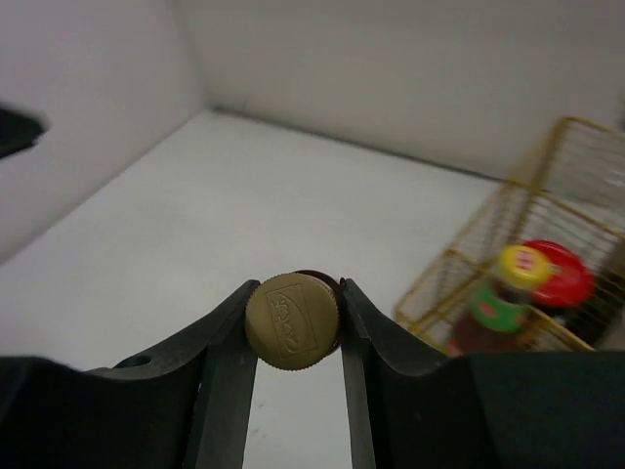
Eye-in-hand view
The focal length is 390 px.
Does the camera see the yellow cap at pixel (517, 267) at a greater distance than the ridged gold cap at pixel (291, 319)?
Yes.

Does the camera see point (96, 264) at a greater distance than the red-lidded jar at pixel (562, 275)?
Yes.

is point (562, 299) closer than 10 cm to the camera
No.

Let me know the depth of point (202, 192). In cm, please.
Roughly 71.5 cm.

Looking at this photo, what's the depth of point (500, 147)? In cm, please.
Roughly 62.9 cm.

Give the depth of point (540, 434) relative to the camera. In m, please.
Roughly 0.029 m.

